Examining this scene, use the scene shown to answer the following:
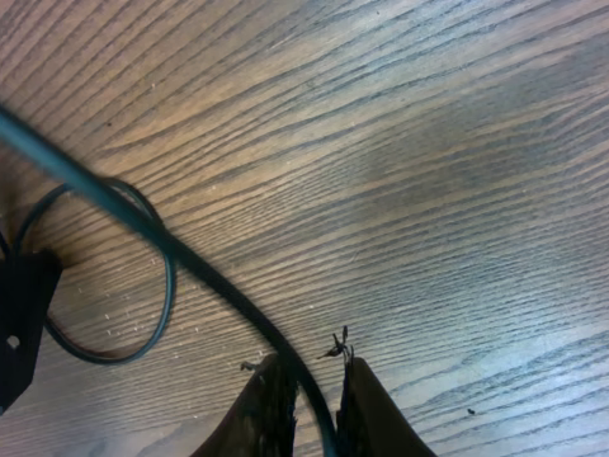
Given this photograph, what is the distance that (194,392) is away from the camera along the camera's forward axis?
246 millimetres

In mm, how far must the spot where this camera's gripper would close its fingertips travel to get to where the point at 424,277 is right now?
106

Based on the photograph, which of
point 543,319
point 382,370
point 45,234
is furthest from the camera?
point 45,234

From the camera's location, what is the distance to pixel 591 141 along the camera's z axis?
0.15m

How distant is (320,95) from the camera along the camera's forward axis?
0.18m

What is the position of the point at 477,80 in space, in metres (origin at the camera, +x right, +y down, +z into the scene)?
(0.069, -0.059, 0.159)

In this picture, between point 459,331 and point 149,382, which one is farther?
point 149,382

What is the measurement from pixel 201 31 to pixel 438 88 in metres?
0.11

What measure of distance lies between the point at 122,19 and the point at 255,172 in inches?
3.74

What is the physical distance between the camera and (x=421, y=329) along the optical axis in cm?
19.4

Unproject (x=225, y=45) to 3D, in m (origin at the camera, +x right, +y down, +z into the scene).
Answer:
(-0.035, -0.082, 0.185)

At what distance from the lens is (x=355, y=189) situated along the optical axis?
0.18 m

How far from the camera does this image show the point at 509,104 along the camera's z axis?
158mm

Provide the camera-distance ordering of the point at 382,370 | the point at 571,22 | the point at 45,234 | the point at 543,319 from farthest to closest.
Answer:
the point at 45,234, the point at 382,370, the point at 543,319, the point at 571,22

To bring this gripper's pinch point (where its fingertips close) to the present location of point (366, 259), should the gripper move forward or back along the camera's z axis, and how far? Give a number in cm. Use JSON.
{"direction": "forward", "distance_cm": 9.8}

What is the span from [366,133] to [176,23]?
3.95 inches

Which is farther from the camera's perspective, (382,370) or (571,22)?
(382,370)

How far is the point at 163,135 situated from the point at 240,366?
13.0 cm

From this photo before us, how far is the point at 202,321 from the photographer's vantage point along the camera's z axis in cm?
23.0

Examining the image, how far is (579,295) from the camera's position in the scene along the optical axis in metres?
0.17

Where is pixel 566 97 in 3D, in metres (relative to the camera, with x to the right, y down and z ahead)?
(0.101, -0.050, 0.152)

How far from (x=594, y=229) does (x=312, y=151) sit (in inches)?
4.81

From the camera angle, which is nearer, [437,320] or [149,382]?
[437,320]

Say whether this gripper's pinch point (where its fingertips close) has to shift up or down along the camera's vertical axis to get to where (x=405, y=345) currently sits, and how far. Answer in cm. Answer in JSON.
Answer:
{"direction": "down", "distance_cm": 2.3}

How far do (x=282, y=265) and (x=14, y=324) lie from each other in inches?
5.12

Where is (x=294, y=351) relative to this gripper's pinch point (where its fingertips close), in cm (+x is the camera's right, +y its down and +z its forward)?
(-0.9, 3.0, 12.3)

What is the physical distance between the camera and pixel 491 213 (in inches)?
6.73
